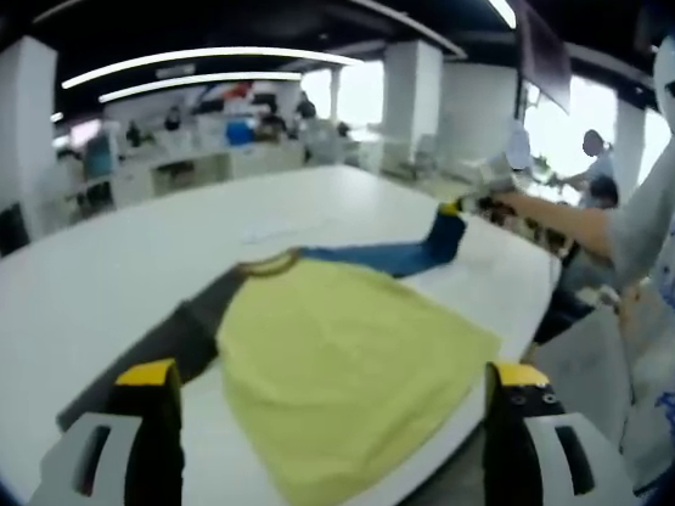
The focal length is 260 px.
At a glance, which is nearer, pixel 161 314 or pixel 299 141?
pixel 161 314

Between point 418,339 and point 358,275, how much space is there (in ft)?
0.58

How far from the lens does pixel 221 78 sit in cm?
487.2

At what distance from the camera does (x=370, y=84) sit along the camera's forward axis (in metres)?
4.67

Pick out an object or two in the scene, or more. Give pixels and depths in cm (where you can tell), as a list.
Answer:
- grey sleeve [163,342]: 31.1 cm
- broad white table [78,276]
- blue sleeve [388,257]: 56.3 cm

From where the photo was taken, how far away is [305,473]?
18.6 cm

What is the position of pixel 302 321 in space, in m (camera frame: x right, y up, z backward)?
(-0.054, -0.105, -0.384)

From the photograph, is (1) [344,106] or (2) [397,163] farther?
(1) [344,106]

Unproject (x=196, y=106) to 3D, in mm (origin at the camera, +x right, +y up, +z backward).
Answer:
(-3387, 3578, -4854)

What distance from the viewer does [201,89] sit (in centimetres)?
476.0

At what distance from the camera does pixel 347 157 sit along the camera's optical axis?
2.52 m

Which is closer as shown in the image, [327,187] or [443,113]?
[327,187]

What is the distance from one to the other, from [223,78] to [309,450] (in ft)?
23.27

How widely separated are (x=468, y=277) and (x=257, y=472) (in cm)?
51.7

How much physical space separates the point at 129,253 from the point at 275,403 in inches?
22.01

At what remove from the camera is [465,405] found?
0.851 feet

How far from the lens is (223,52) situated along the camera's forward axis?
11.627ft

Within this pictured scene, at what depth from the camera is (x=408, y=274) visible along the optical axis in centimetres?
51.1
